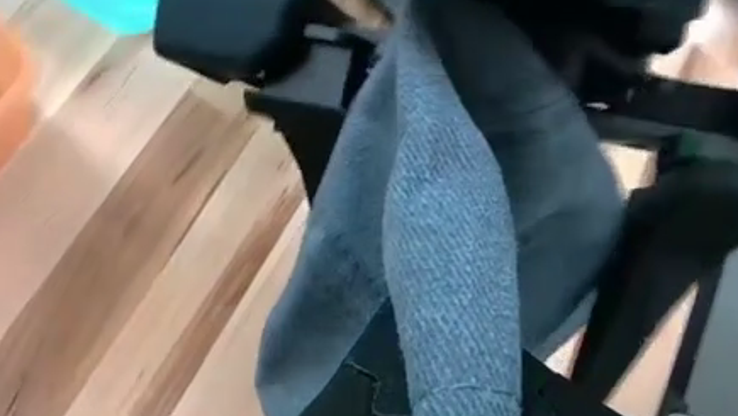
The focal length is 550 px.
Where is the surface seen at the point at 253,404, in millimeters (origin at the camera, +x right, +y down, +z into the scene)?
(-64, 110, 306)

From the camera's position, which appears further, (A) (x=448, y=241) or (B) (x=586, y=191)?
(B) (x=586, y=191)

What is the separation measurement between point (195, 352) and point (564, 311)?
0.226 metres

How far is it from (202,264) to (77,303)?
6.4cm

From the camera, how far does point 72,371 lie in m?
0.279

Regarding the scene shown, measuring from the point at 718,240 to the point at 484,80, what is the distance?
0.068 meters

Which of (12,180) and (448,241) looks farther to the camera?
(12,180)

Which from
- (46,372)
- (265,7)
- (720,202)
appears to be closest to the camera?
(720,202)

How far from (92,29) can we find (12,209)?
10.6cm

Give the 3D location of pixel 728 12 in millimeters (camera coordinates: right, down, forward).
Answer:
(365, -198, 542)

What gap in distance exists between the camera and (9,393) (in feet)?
0.880

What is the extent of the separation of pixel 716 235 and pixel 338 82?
0.100 m

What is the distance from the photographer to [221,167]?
325 millimetres

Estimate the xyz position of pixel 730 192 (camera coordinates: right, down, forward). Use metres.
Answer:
(0.080, -0.003, 0.117)

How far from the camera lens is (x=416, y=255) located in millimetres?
77

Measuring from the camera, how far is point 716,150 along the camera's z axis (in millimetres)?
124

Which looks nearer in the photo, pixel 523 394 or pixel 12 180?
pixel 523 394

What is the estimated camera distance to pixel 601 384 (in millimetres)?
137

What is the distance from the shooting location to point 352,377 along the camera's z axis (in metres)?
0.071

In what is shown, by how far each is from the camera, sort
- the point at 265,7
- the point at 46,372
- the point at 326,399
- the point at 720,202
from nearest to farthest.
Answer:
the point at 326,399
the point at 720,202
the point at 265,7
the point at 46,372

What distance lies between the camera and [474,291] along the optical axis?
73mm

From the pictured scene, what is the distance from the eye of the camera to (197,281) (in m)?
0.308

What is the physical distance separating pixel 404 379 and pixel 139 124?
284 millimetres
